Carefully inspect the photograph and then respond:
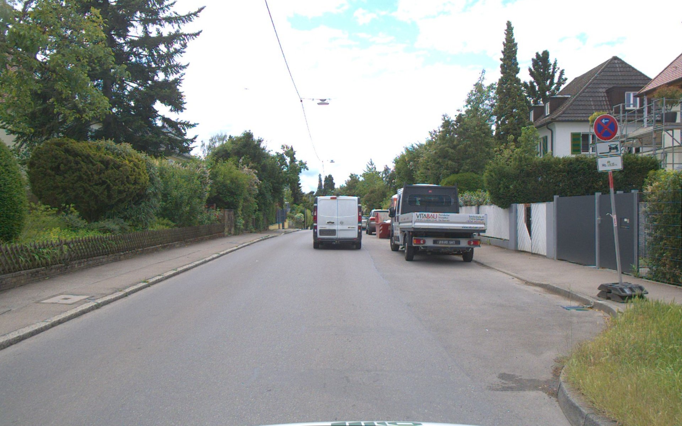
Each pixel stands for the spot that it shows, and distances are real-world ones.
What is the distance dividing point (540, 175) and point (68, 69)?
50.0 ft

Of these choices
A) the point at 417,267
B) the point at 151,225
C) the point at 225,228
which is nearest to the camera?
the point at 417,267

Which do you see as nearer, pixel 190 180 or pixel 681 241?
pixel 681 241

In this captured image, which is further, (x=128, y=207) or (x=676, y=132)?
(x=676, y=132)

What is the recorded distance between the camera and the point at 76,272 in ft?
40.1

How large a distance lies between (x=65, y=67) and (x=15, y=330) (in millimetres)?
11324

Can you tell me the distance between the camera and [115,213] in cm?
1729

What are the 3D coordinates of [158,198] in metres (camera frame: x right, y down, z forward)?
(-6.04, -0.32, 18.45)

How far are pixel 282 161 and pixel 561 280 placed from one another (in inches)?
1462

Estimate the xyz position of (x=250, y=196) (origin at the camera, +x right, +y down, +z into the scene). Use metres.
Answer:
(-6.04, -0.80, 36.12)

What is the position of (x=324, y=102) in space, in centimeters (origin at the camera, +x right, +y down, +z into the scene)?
(-100, -466, 2619)

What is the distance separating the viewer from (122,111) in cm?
2676

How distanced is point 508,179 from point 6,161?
49.2 ft

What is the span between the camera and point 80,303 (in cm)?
888

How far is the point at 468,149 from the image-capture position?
32758 millimetres

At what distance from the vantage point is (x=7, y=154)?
443 inches

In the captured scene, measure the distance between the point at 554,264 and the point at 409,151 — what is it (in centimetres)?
2666

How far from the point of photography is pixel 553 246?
1619cm

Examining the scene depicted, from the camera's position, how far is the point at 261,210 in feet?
144

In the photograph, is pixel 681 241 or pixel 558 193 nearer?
pixel 681 241

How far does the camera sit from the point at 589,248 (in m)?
14.1

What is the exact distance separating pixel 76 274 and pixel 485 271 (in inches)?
364

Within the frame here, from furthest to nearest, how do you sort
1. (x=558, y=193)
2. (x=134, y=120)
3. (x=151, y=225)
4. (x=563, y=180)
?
1. (x=134, y=120)
2. (x=563, y=180)
3. (x=151, y=225)
4. (x=558, y=193)
